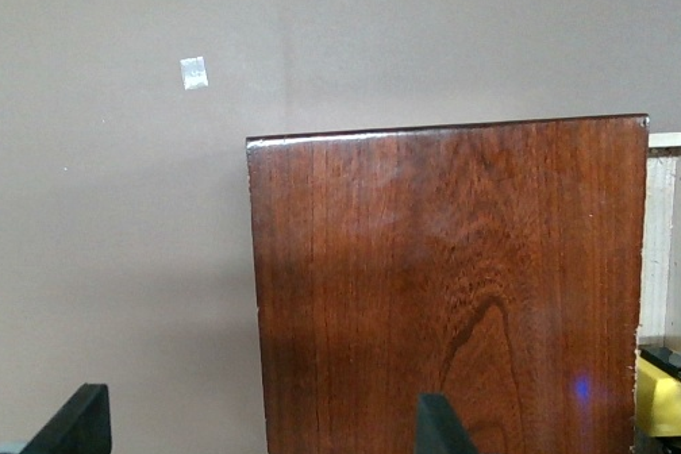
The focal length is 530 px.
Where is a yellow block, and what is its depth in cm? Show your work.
Location: (665, 403)
Endpoints: (665, 373), (665, 437)
Size in pixels = 437 - 373 = 64 px
Actual size ~ 4.9 cm
Depth = focal length * actual size / size in pixels = 530 * 4.9 / 64 = 40.6 cm
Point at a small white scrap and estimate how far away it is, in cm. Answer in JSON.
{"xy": [195, 74], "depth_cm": 52.3}
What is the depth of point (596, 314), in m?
0.346
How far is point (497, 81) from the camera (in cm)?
52.3
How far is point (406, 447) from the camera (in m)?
0.363
